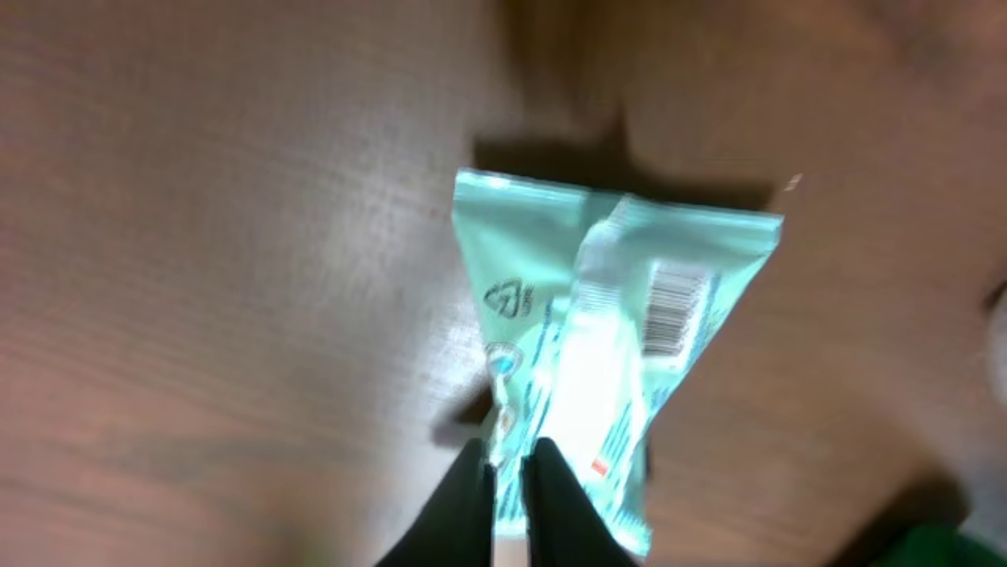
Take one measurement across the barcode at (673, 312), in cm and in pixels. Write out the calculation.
True span ≈ 2.7 cm
Edges: (661, 363), (685, 265)
Span in the image = √((685 - 661)² + (363 - 265)²) = 101 px
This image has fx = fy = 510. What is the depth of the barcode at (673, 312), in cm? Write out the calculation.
Distance from the camera = focal length · true span / span in the image = 510 · 2.7 / 101 = 13.6 cm
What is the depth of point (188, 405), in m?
0.188
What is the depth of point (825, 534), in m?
0.213
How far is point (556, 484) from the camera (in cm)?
7.3
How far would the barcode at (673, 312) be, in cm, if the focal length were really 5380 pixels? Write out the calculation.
Distance from the camera = focal length · true span / span in the image = 5380 · 2.7 / 101 = 143.8 cm
